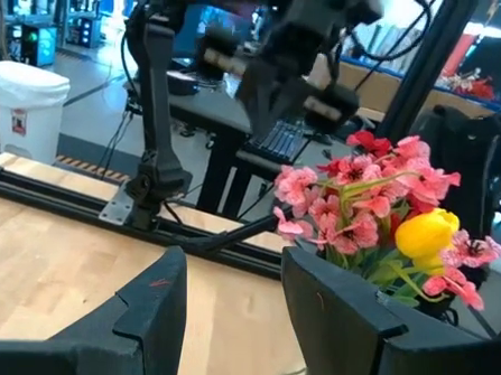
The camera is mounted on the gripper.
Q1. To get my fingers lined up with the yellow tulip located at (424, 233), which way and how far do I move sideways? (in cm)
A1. Should be 15.7 cm to the right.

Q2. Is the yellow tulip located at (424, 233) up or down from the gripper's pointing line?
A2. The gripper should go down.

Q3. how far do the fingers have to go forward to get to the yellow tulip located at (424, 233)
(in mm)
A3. 149 mm.

